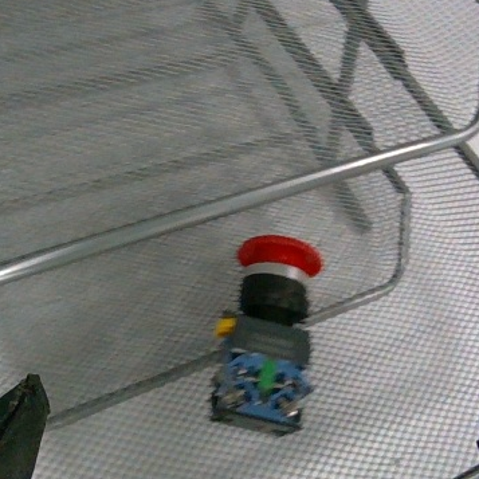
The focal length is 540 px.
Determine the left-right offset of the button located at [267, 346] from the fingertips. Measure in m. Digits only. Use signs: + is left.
-0.016

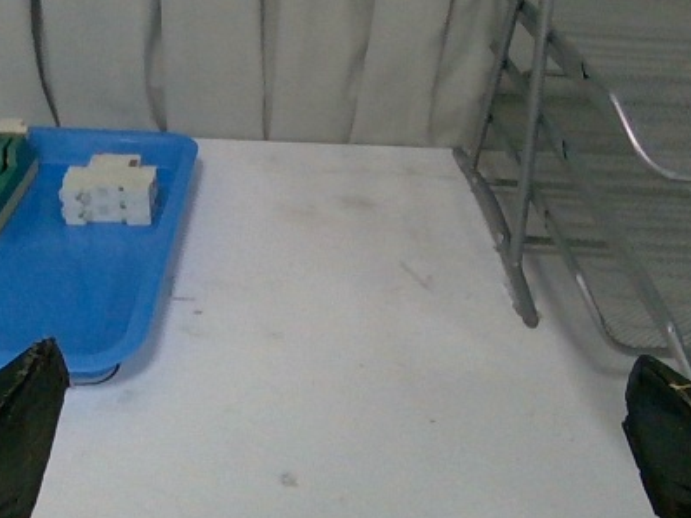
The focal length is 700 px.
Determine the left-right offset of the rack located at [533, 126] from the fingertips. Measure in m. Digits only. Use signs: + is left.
-0.177

